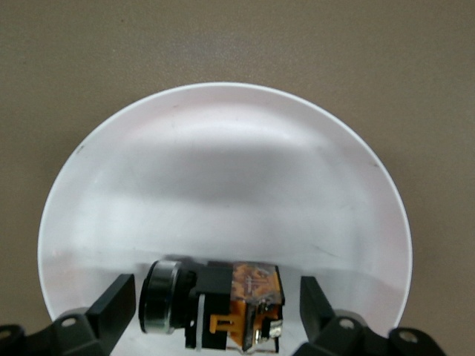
Pointing the fingers straight at the plate at (208, 170) calls for a shift of 0.2 inches to the left and 2.6 inches up.
The distance between the lens and the plate at (208, 170) is 5.8 inches.
